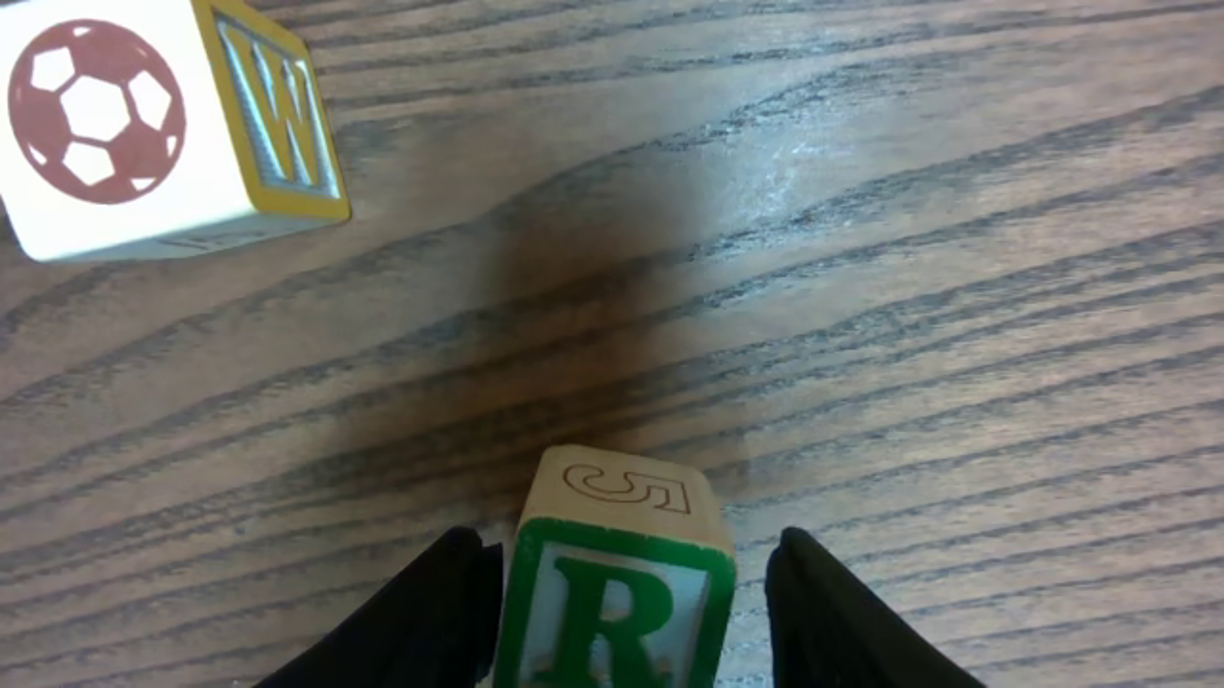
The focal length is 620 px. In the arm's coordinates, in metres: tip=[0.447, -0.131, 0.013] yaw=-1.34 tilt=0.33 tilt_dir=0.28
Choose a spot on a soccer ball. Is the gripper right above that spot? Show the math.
Soccer ball: pixel (96, 115)
Spot straight below the gripper: (608, 565)
Offset right in the image ≈ -0.061 m
Offset up in the image ≈ 0.064 m
Image right, in the arm's axes = (cos(yaw), sin(yaw)) = (cos(-1.34), sin(-1.34)) = (0.229, -0.973)
Image up, in the arm's axes = (-sin(yaw), cos(yaw)) = (0.973, 0.229)
Move = offset right · image right + offset up · image up = -0.061 · (0.229, -0.973) + 0.064 · (0.973, 0.229) = (0.048, 0.074) m
Target = tip + move = (0.447, -0.131) + (0.048, 0.074) = (0.495, -0.057) m
Distance to move = √(0.048² + 0.074²) = 0.088 m
Lined up (within 0.02 m)? 0.088 ≥ 0.02, so no
